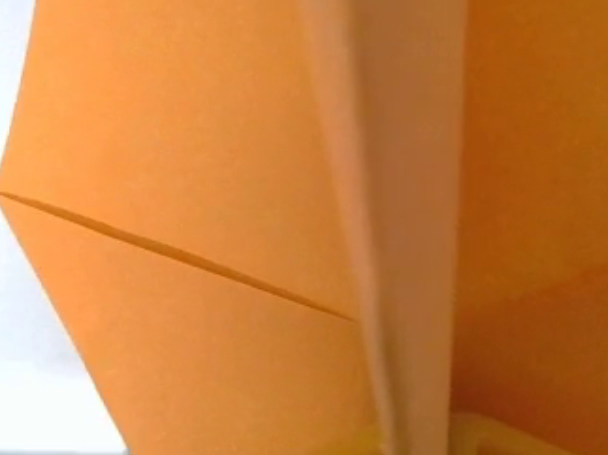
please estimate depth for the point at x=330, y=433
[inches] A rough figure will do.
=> It's 4 in away.
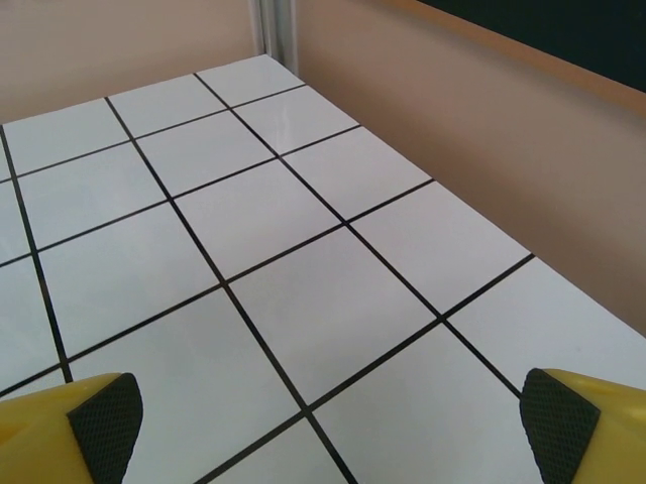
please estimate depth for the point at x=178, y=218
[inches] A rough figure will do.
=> It's 12 in away.
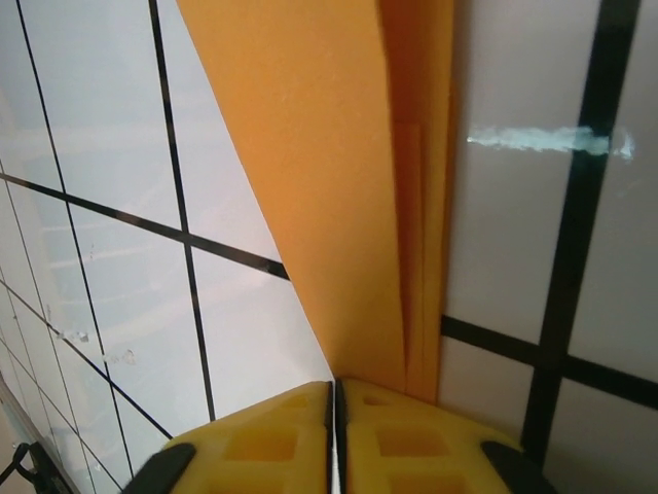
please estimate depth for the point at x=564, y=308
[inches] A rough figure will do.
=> It's 2 in away.
